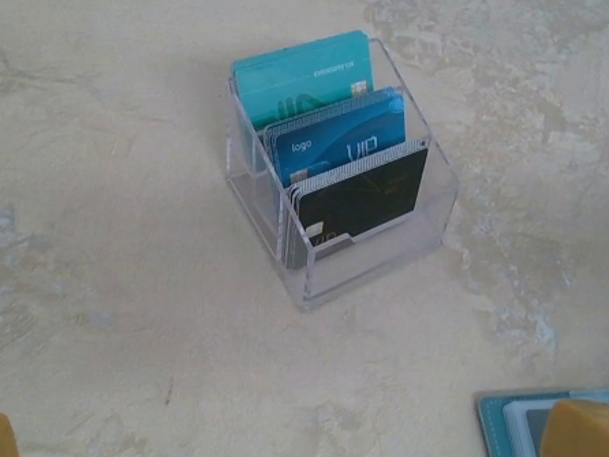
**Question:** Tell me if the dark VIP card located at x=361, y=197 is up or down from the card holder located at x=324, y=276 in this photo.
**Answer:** Up

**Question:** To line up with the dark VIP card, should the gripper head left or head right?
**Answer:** Right

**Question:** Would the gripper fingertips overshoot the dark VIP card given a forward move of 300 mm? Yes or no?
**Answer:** Yes

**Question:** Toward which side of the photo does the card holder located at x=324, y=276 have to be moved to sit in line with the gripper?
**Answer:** Left

